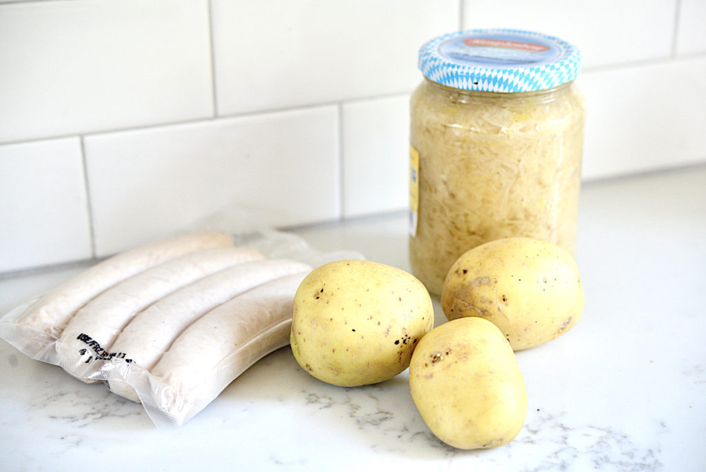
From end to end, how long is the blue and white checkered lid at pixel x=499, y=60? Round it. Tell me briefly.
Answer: 8 cm or so.
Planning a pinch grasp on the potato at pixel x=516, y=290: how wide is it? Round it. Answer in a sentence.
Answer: I'd say 5 cm.
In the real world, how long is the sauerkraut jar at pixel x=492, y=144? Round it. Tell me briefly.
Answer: 15 cm, roughly.
